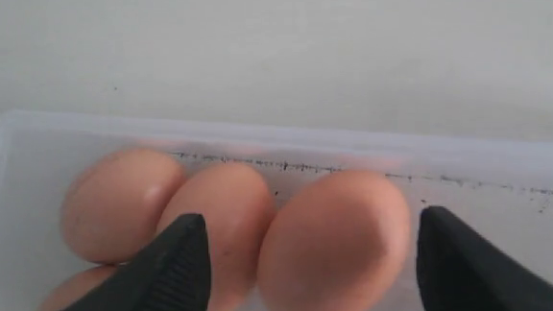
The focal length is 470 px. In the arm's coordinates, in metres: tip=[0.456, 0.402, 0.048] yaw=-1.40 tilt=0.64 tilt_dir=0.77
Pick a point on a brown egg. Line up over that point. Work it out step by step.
Brown egg: at (333, 252)
Spot straight below the gripper: (340, 238)
Offset right in the picture ≈ -0.003 m
Offset up in the picture ≈ -0.004 m
Picture right, in the arm's axes = (cos(yaw), sin(yaw)) = (cos(-1.40), sin(-1.40)) = (0.170, -0.985)
Picture up, in the arm's axes = (-sin(yaw), cos(yaw)) = (0.985, 0.170)
Move = offset right × picture right + offset up × picture up = -0.003 × (0.170, -0.985) + (-0.004) × (0.985, 0.170) = (-0.004, 0.002) m
New position = tip + move = (0.456, 0.402) + (-0.004, 0.002) = (0.452, 0.404) m
Length of the move = √((-0.004)² + 0.002²) = 0.004 m
Lined up to begin with (within 0.02 m)? 0.004 < 0.02, so yes
